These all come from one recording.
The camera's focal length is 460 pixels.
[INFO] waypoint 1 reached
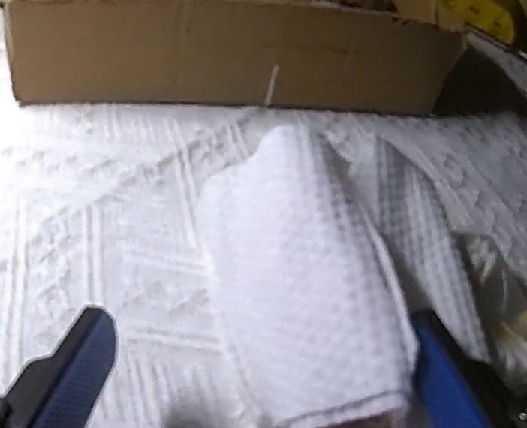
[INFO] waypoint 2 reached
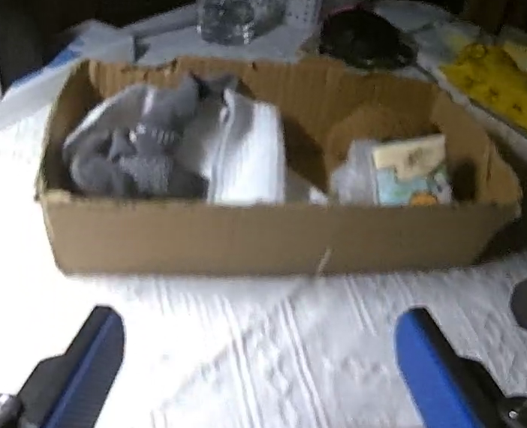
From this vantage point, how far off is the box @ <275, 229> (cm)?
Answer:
22.2 cm
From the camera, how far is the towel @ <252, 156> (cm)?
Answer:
27.4 cm
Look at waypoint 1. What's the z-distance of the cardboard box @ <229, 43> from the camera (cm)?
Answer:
22.1 cm
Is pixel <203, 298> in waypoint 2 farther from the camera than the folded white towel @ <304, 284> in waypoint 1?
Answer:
yes
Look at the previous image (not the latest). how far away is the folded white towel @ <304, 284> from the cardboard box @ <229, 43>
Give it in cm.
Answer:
14.6 cm
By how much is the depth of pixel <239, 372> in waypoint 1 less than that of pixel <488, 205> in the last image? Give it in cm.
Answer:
8.0 cm
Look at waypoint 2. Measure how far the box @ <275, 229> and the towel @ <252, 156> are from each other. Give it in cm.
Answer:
6.8 cm
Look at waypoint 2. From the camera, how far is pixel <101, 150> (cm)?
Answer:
24.5 cm
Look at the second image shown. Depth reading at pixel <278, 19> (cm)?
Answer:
53.9 cm
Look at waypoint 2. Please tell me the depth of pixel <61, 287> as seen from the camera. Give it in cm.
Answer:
23.0 cm
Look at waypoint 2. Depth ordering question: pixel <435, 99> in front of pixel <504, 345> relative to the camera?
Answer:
no
